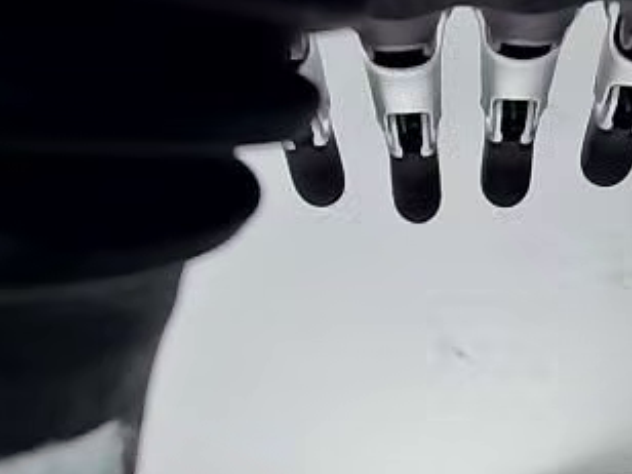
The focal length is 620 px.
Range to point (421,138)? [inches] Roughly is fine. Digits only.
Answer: 7
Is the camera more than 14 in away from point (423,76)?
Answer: Nope
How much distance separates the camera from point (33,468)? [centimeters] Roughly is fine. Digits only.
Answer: 7
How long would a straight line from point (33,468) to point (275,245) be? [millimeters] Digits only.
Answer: 484
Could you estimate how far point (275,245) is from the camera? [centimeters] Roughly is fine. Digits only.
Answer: 55
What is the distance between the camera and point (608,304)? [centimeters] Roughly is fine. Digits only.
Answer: 51
